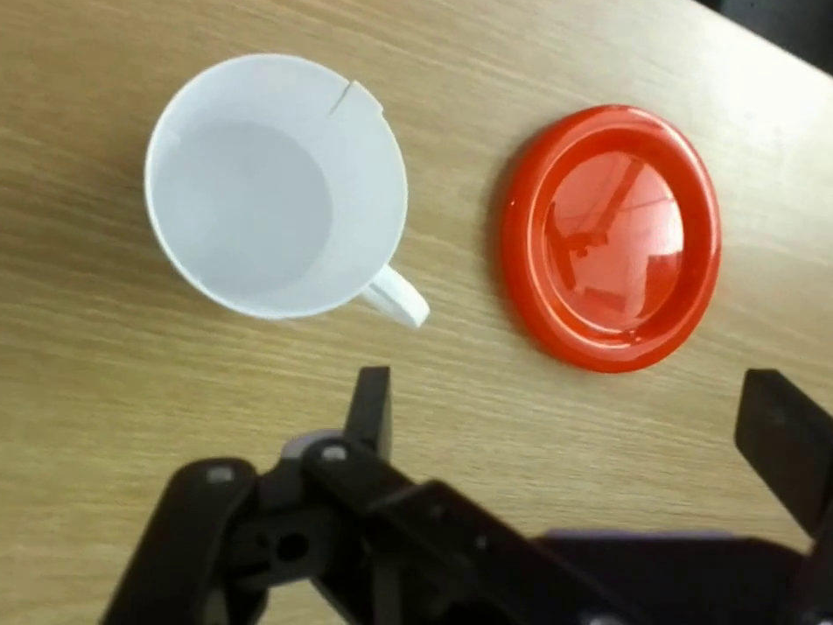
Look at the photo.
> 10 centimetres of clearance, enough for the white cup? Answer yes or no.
Yes.
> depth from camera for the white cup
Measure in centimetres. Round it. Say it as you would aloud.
Twenty-five centimetres.
